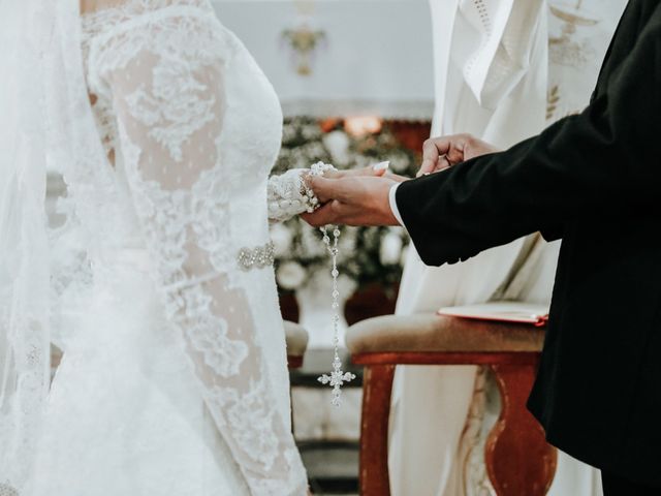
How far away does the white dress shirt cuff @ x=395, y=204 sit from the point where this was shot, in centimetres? I'd say 198.1 cm.
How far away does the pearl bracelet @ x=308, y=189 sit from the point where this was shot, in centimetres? I'd say 217.7 cm.
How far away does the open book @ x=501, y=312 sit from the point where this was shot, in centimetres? I'd say 262.6 cm.
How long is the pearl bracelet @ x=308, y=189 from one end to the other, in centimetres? That's around 8.3 cm.
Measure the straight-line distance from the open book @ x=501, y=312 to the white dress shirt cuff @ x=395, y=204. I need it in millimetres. Looks like 715 mm.
